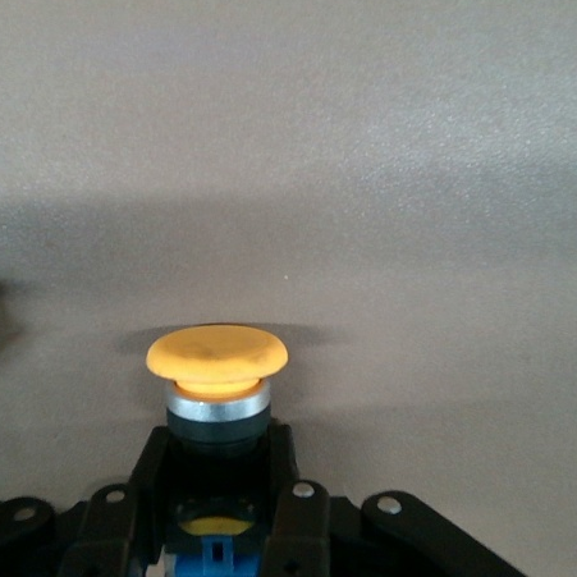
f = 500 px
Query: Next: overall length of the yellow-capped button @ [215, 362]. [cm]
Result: 3.9 cm.
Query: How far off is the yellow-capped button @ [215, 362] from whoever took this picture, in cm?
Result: 13.3 cm.
